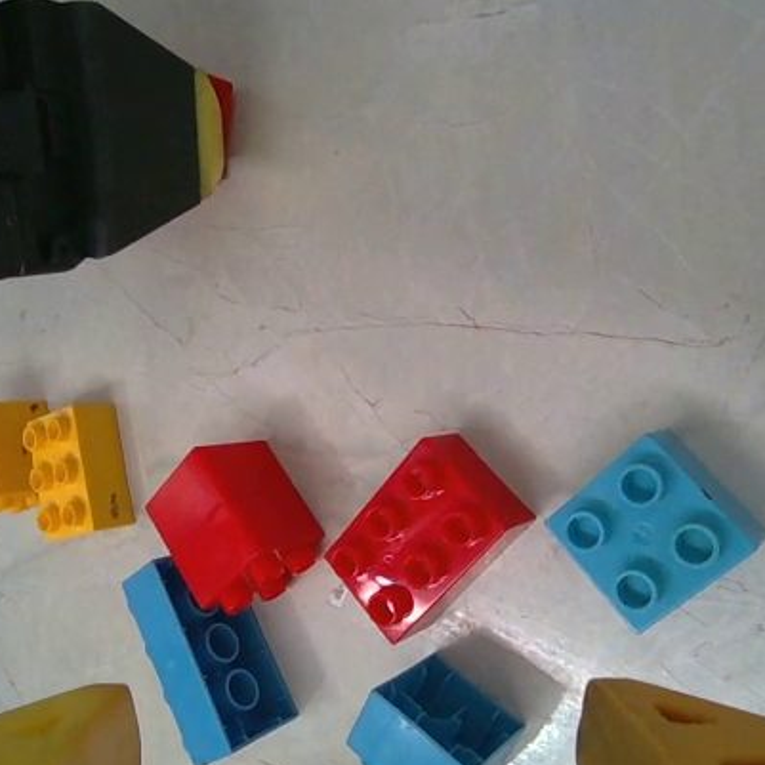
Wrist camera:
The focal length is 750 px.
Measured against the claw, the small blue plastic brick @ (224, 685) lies left.
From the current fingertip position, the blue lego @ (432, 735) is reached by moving two centimetres to the right, eight centimetres down and seven centimetres forward.
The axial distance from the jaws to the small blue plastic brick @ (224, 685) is eleven centimetres.
